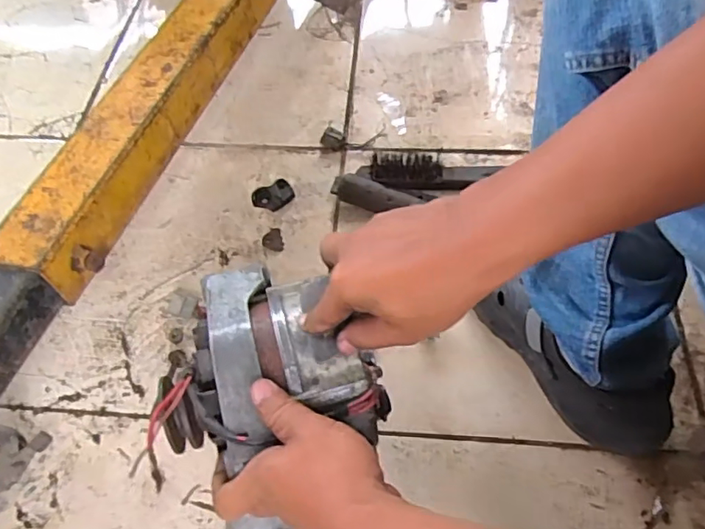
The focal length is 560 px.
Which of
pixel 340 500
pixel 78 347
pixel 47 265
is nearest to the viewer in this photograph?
pixel 340 500

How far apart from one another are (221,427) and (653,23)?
0.369m

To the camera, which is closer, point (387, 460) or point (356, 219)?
point (387, 460)

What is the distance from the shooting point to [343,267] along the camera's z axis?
328mm

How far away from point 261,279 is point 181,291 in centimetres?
23.8

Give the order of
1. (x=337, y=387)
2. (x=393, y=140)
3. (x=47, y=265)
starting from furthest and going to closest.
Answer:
(x=393, y=140) → (x=47, y=265) → (x=337, y=387)

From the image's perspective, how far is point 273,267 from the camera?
70.5cm

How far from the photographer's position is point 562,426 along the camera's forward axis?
0.589 m

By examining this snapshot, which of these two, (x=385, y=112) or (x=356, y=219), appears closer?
(x=356, y=219)

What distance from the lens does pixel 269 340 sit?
1.330 ft

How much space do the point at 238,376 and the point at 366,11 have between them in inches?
30.78

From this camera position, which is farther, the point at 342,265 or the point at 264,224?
the point at 264,224

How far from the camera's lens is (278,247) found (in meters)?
0.723

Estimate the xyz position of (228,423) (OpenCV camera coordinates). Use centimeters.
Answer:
(-8.2, 10.5, 37.2)

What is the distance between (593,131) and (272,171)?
0.576m

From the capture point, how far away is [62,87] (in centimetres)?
87.8

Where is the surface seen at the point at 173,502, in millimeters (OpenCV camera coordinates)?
(-178, 237, 557)

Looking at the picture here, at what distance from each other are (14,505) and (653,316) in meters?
0.627

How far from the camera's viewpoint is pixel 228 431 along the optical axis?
366mm

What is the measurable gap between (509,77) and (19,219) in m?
0.705

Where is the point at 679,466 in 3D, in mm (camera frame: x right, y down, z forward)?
(327, 202, 560)

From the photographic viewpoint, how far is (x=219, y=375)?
1.270ft

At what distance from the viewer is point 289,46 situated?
93.3 centimetres
